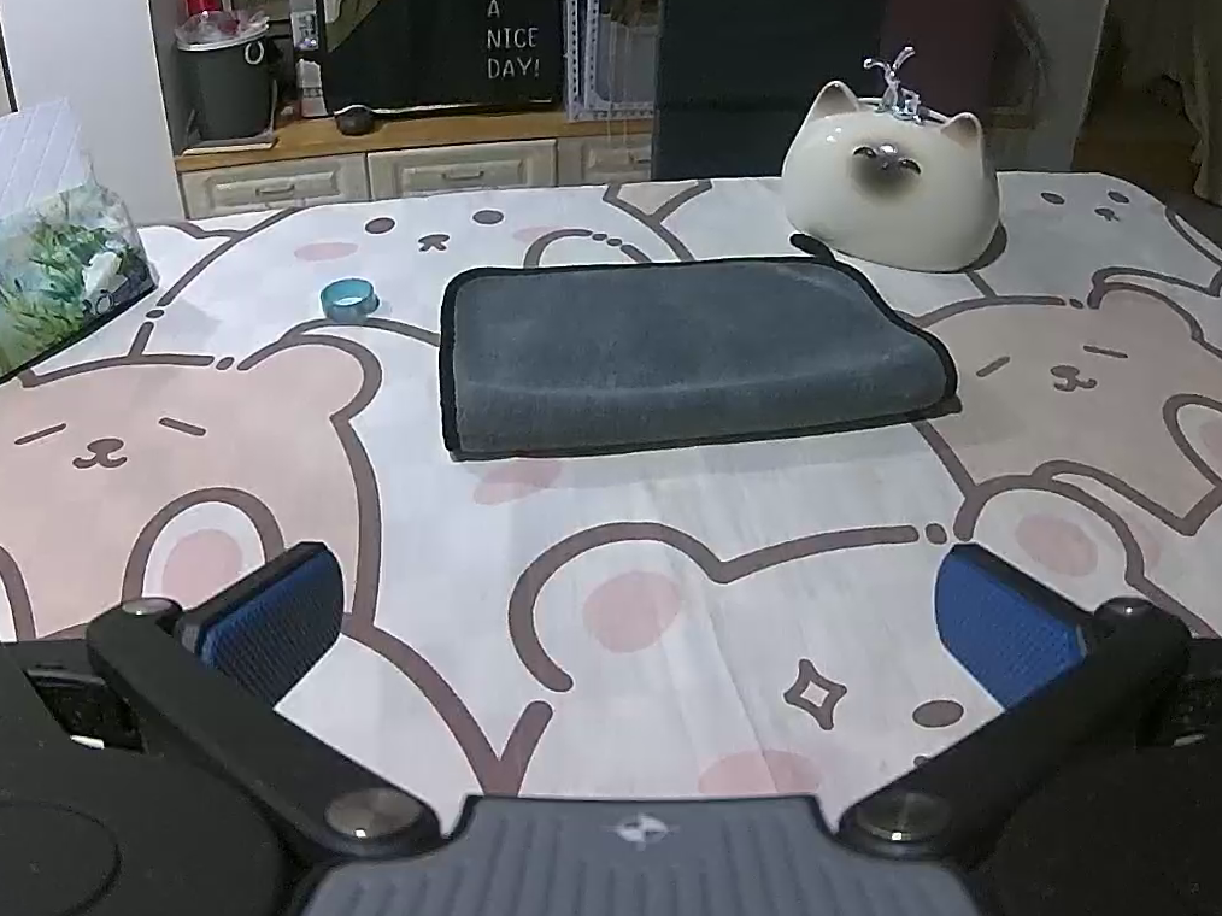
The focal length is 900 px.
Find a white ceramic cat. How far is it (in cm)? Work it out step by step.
Location: (885, 183)
Opposite edges: (805, 118), (998, 222)
Apparent size = sqrt((998 - 805)^2 + (222 - 118)^2) = 219 px
Real size: about 17.2 cm
Depth = focal length * real size / apparent size = 900 * 17.2 / 219 = 70.7 cm
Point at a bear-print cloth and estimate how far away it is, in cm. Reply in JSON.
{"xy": [698, 618], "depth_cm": 39.8}
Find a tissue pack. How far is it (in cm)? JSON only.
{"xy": [28, 253], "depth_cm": 52.2}
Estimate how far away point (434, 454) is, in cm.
48.3
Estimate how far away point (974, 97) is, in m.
2.156
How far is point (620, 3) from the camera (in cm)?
208.9
